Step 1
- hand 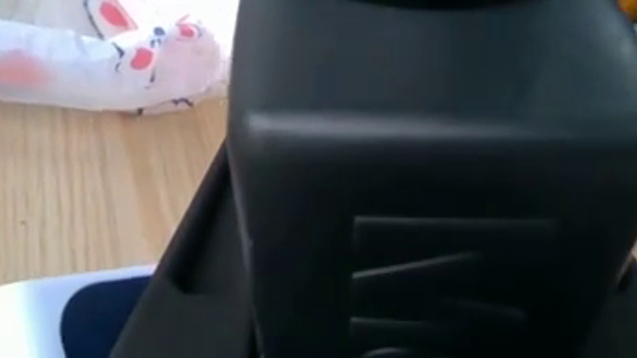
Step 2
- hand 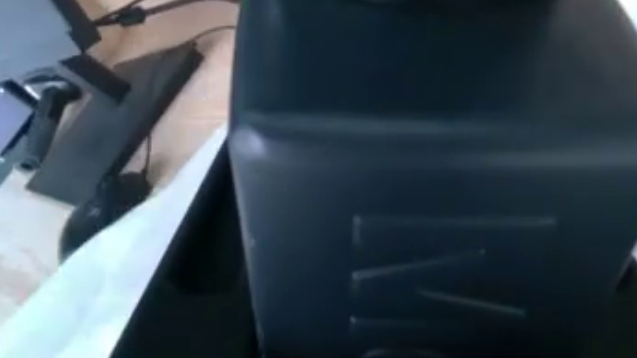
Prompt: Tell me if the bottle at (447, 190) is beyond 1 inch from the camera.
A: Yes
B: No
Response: A

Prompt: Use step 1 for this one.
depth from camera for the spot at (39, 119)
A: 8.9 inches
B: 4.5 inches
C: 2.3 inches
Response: A

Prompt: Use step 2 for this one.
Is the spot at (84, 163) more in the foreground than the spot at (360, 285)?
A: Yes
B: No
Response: B

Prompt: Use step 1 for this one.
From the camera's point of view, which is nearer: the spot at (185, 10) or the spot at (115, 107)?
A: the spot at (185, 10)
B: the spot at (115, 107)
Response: B

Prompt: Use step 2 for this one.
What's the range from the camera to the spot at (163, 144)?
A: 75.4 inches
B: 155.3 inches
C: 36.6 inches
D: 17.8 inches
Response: D

